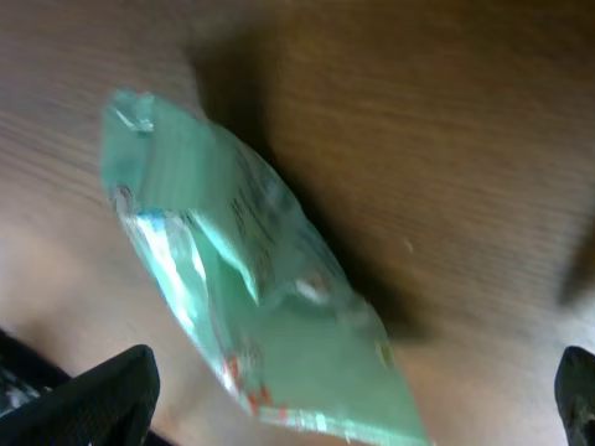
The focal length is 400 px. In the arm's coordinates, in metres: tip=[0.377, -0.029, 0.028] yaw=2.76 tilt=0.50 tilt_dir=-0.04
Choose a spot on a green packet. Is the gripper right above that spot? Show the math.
Green packet: pixel (284, 330)
Going straight down, the gripper lands at: (409, 273)
Gap right in the image: about -0.023 m
Gap up in the image: about -0.003 m
Image right, in the arm's axes = (cos(yaw), sin(yaw)) = (cos(2.76), sin(2.76)) = (-0.928, 0.372)
Image up, in the arm's axes = (-sin(yaw), cos(yaw)) = (-0.372, -0.928)
Move = gap right * image right + gap up * image up = -0.023 * (-0.928, 0.372) + (-0.003) * (-0.372, -0.928) = (0.022, -0.006) m
Target = tip + move = (0.377, -0.029) + (0.022, -0.006) = (0.399, -0.035) m
Distance to move = sqrt(0.022^2 + (-0.006)^2) = 0.023 m
Lined up (within 0.02 m)? 0.023 >= 0.02, so no
